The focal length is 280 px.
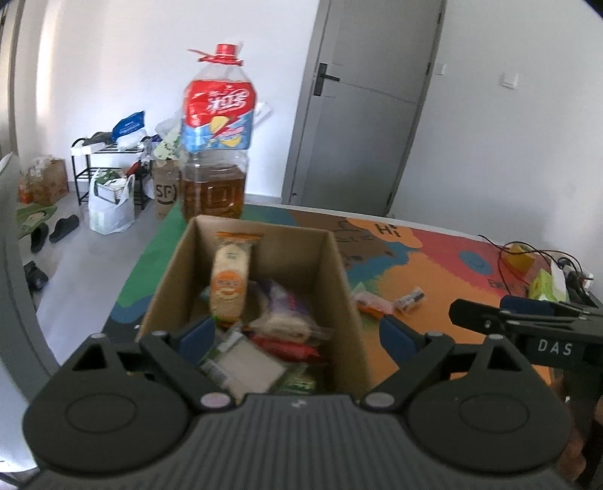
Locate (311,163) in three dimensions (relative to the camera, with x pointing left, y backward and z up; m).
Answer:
(-0.093, -1.964, 0.639)

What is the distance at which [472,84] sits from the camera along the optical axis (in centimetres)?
116.6

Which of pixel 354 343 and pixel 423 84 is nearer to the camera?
pixel 354 343

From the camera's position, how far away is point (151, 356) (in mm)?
75

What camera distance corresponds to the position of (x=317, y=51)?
1484 millimetres

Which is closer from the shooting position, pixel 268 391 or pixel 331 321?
pixel 268 391

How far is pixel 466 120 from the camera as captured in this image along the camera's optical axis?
126.5 centimetres

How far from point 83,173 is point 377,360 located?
7.770ft

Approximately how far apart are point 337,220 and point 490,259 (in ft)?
1.334

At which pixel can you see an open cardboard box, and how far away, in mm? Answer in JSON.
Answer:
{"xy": [348, 303], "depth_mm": 227}

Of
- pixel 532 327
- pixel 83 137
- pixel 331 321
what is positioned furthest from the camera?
pixel 83 137

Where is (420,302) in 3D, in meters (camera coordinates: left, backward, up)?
(-0.184, -0.389, -0.077)

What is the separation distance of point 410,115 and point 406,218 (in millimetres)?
780

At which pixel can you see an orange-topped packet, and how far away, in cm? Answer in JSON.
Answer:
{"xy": [230, 287], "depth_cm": 27.2}

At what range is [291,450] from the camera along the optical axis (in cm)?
4.4

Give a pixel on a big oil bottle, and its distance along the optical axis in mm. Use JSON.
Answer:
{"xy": [215, 143], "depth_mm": 374}

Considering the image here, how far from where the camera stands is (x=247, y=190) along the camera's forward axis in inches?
80.69

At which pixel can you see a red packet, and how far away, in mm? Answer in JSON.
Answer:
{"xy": [371, 303], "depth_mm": 354}

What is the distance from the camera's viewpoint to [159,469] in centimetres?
3.5

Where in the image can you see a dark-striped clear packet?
[411,298]

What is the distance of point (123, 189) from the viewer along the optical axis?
1437 millimetres

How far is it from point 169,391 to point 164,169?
1.758 metres
